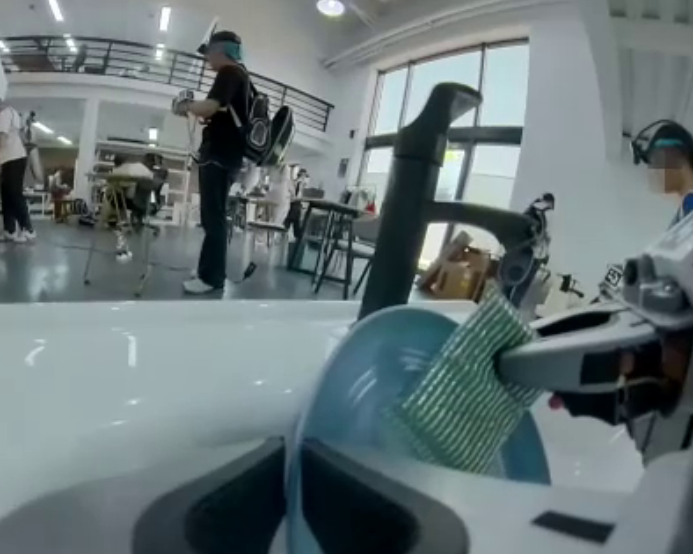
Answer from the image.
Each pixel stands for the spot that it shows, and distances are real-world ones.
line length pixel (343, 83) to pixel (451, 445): 7104 mm
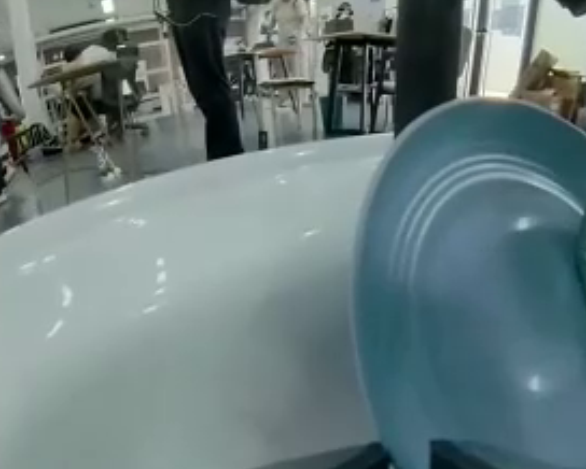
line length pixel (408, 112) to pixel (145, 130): 4064 mm
